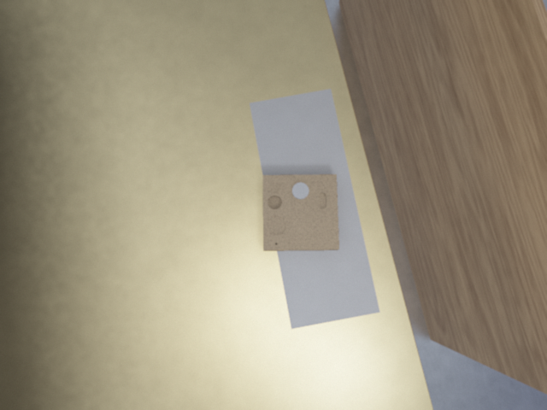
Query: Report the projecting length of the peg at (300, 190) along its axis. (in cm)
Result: 0.7 centimetres
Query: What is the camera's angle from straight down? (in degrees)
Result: 9°
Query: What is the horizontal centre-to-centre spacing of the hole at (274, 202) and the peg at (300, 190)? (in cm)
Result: 7.6 centimetres
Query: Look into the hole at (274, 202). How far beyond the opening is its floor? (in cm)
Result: 1.6 centimetres
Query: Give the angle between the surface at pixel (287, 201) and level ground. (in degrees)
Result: 0°
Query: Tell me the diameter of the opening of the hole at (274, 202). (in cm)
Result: 3.8 centimetres
